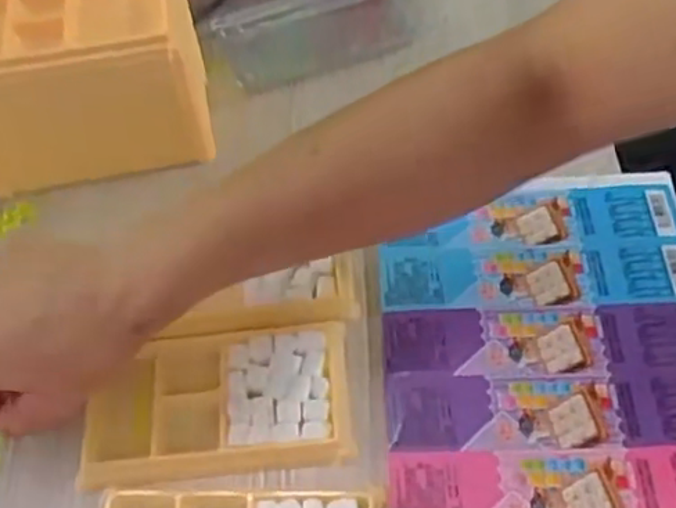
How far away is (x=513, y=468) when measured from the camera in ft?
1.23

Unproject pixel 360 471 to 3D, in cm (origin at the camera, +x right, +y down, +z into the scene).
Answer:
(1.1, 10.5, 37.8)

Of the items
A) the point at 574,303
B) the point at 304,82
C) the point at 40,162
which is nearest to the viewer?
the point at 574,303

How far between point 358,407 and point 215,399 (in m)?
0.07

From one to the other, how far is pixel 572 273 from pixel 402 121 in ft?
0.49

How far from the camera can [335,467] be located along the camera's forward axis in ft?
1.25

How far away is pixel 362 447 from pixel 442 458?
0.04 metres

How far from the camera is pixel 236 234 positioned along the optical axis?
343 mm

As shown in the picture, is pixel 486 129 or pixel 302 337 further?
pixel 302 337

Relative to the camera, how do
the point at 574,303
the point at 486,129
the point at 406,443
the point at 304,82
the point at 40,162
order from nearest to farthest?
the point at 486,129
the point at 406,443
the point at 574,303
the point at 40,162
the point at 304,82

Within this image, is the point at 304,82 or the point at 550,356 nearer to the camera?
the point at 550,356

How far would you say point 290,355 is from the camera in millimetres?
409

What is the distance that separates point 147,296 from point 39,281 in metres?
0.06

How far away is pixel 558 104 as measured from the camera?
0.33m

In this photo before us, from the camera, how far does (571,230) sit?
0.45 metres

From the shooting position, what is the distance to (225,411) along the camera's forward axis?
396mm

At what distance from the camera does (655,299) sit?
0.42 meters

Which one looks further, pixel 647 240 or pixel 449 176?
pixel 647 240

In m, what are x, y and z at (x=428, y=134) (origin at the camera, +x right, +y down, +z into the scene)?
(0.039, -0.052, 0.345)

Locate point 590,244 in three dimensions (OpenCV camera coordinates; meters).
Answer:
(0.143, -0.005, 0.446)

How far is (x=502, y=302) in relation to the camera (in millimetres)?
426

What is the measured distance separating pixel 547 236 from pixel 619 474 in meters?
0.14
